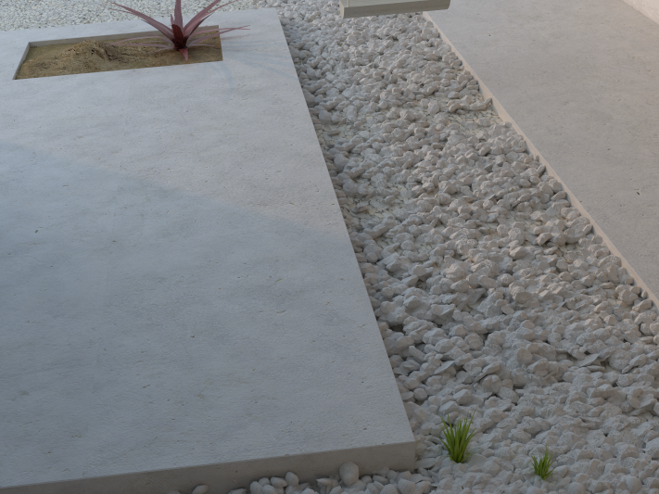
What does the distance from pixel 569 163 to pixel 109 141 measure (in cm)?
179

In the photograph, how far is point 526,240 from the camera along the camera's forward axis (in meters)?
2.81

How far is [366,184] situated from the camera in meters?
3.09

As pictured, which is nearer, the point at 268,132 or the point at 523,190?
the point at 523,190

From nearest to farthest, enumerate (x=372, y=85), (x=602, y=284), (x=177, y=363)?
(x=177, y=363), (x=602, y=284), (x=372, y=85)

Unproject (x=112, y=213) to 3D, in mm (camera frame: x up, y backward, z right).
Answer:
(116, -2807, -752)

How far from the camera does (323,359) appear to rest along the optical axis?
2146mm

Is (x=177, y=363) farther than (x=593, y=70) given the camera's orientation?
No

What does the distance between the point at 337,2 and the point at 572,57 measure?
1.55m

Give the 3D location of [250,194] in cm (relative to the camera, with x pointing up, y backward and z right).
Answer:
(19, -290, -28)

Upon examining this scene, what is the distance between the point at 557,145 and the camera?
328cm

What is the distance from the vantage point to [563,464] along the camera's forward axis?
6.41 feet

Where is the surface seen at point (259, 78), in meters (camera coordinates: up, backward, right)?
(0.78, -3.81, -0.32)

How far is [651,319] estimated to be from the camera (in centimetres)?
240

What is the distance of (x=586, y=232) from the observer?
281cm

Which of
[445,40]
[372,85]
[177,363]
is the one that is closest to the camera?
[177,363]

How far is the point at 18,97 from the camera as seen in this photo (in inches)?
146

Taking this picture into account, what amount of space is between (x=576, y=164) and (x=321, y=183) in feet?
3.19

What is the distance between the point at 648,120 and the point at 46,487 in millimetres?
2743

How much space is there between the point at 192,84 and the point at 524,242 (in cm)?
176

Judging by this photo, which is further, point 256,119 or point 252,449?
point 256,119

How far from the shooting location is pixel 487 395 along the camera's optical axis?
2.15 metres

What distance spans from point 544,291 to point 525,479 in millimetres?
731
